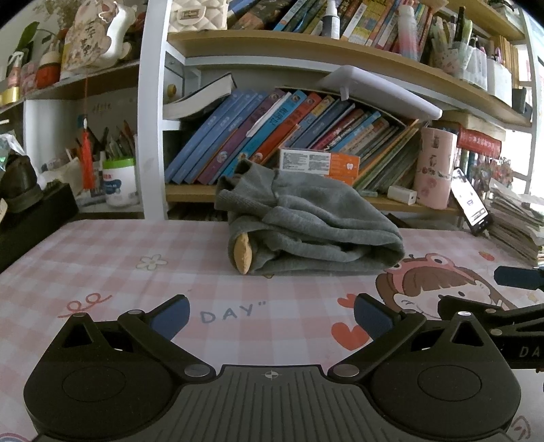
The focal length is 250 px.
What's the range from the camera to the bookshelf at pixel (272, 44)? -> 34.8 cm
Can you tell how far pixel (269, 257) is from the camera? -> 26.1 cm
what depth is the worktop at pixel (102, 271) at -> 24.9 cm
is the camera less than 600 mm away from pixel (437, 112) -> Yes
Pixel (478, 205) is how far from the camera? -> 43.7 cm
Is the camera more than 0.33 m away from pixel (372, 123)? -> Yes
